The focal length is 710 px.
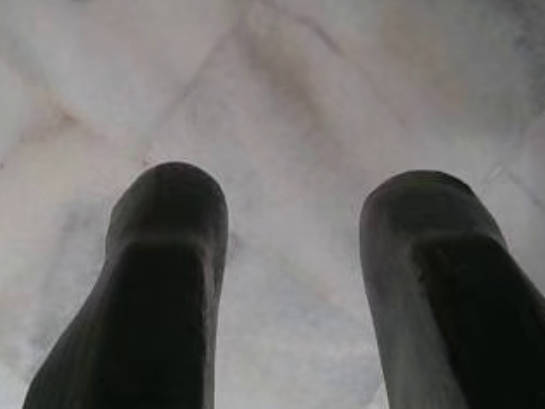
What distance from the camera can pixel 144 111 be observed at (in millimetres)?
653

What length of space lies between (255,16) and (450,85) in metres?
0.187

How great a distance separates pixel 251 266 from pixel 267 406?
12.9 centimetres

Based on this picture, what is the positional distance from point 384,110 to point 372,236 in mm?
541

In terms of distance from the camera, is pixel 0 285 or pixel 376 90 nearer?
pixel 376 90

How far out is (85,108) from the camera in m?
0.660

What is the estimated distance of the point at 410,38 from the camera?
24.35 inches

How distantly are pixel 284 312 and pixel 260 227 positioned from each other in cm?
8.0

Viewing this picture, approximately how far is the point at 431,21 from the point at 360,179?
153 millimetres

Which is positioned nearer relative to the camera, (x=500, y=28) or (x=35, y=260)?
(x=500, y=28)

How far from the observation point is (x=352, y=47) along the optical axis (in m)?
0.626

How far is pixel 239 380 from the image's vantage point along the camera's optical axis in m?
0.651

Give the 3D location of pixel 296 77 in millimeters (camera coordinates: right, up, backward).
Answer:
(22, 116, -634)

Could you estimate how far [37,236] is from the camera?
671 millimetres

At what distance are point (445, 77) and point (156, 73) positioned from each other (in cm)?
26.4

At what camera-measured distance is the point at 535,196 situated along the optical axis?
60.9 cm

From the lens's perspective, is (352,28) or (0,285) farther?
(0,285)

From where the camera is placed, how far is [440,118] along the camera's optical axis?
2.025 feet

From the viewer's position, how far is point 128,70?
653 mm

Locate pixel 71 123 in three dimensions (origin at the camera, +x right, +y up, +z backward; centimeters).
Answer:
(-19.4, 7.8, -66.2)

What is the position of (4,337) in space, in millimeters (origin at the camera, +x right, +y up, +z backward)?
(-263, -130, -678)
